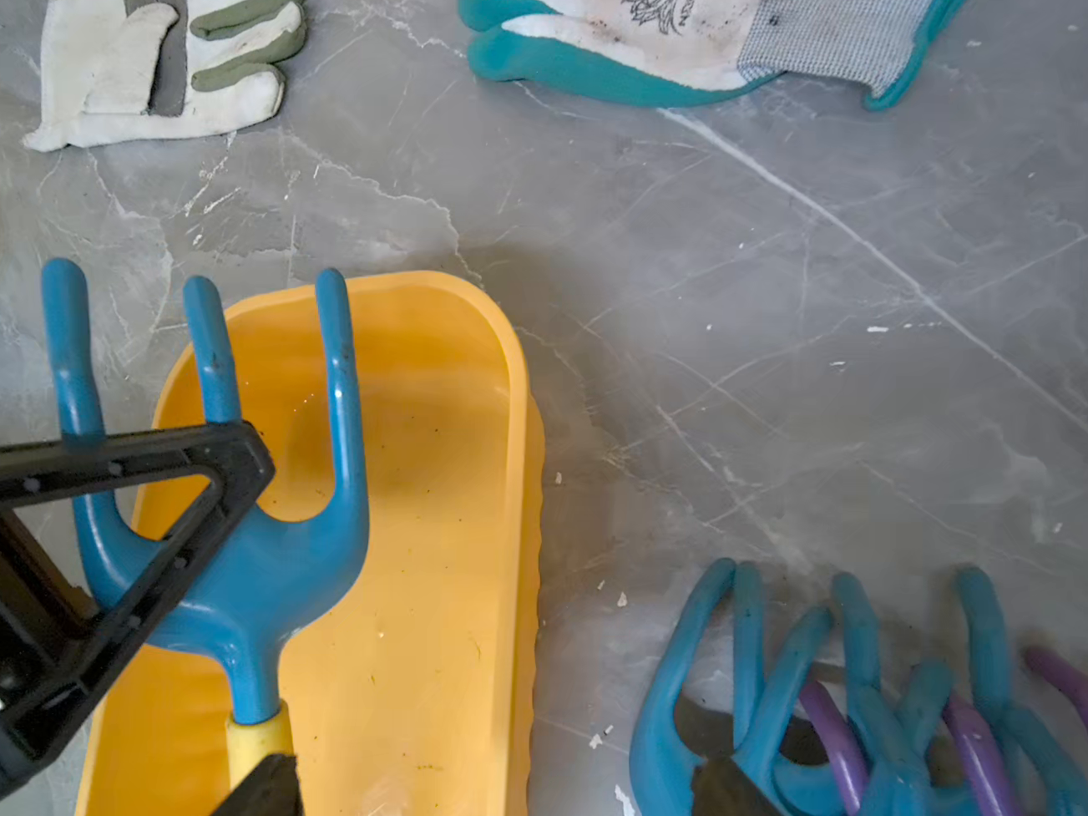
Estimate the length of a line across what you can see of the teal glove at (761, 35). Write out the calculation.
Actual size ≈ 19.4 cm
Edge pixels: (478, 35), (937, 35)
Apparent size = 937 - 478 = 459 px
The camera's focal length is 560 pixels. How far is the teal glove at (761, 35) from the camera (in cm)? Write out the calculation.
Distance = focal length · actual size / apparent size = 560 · 19.4 / 459 = 23.7 cm
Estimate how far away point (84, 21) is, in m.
0.440
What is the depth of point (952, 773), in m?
0.175
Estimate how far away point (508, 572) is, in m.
0.170
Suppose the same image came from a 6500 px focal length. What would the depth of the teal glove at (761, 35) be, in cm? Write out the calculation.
Distance = focal length · actual size / apparent size = 6500 · 19.4 / 459 = 274.7 cm
